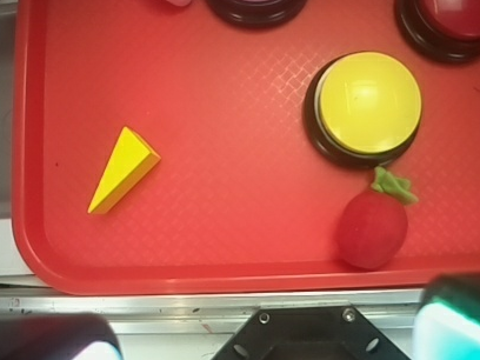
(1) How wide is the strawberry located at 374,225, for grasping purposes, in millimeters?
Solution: 44mm.
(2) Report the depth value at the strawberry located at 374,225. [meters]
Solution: 0.256m.
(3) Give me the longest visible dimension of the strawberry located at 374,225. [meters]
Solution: 0.067m.
